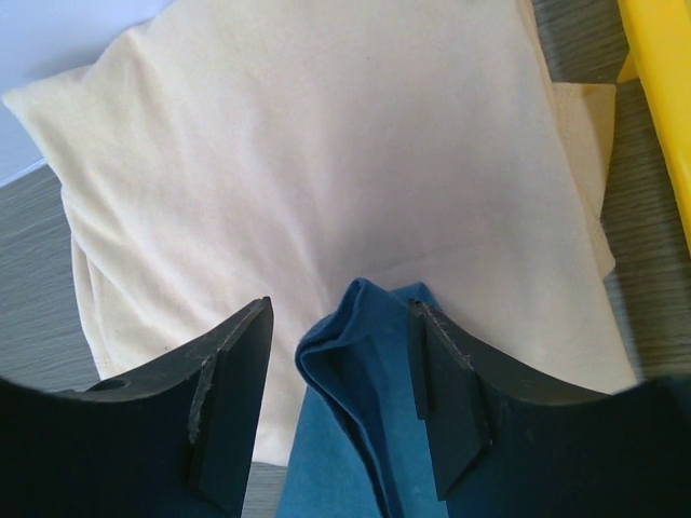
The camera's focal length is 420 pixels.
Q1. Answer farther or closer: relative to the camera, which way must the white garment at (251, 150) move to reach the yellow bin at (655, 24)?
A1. Closer

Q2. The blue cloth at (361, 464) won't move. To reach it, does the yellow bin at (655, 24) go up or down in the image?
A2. Down

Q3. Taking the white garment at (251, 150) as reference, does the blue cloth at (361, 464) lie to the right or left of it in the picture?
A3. Right

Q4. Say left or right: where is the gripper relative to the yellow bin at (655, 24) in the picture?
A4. Left

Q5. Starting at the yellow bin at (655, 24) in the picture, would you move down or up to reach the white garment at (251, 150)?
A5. Down

